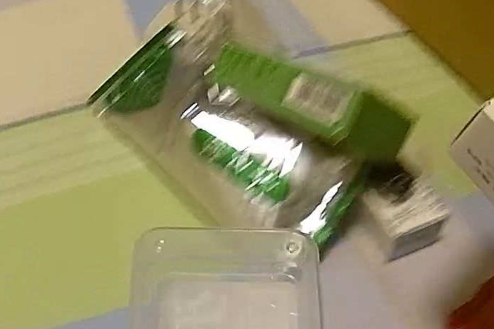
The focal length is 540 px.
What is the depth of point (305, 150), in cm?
29.0
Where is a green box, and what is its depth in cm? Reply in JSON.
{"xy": [349, 115], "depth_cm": 24.9}
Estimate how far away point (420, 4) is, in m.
0.404
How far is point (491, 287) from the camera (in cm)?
27.9
